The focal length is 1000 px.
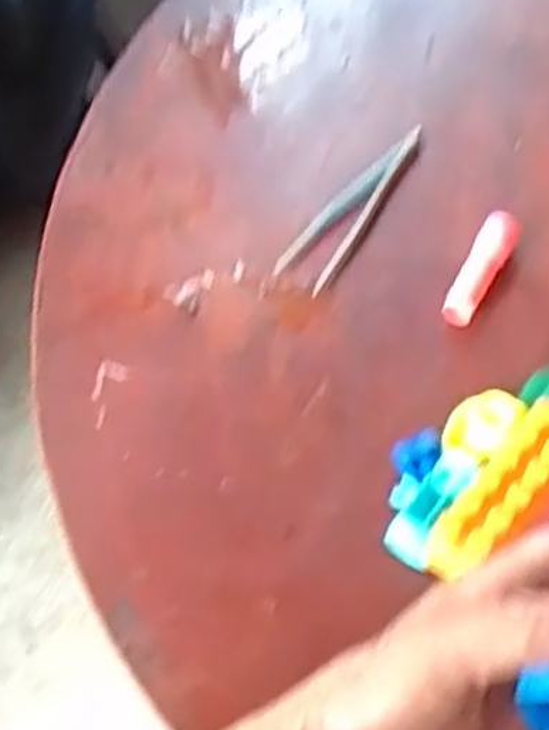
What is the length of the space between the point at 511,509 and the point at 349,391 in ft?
0.421

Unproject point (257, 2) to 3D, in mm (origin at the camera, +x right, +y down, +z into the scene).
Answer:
(-12, -245, 693)

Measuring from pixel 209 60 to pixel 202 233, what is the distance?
0.491 feet

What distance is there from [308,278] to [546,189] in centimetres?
14.1

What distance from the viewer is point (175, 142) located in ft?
2.077

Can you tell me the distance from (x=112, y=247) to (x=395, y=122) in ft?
0.601

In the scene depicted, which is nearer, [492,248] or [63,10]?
[492,248]

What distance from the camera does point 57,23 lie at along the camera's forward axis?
1.042 meters

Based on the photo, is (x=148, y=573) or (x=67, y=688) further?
(x=67, y=688)

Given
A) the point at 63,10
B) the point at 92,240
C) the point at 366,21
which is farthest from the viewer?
the point at 63,10

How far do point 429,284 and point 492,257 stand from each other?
37 millimetres

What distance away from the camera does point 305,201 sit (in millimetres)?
585

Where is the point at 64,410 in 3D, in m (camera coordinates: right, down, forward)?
(-0.112, 0.024, 0.533)

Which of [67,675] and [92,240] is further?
[67,675]

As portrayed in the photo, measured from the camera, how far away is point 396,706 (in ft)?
0.992

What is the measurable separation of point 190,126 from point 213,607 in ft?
1.041

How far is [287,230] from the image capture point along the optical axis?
575 mm

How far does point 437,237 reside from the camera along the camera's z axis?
557 millimetres

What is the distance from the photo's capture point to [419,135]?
0.594 metres

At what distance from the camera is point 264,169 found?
60.8 centimetres

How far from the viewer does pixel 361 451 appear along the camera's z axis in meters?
0.503

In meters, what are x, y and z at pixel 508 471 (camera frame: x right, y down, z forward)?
(0.099, 0.045, 0.426)

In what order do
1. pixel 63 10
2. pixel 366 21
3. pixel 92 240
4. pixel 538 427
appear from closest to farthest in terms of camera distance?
pixel 538 427, pixel 92 240, pixel 366 21, pixel 63 10
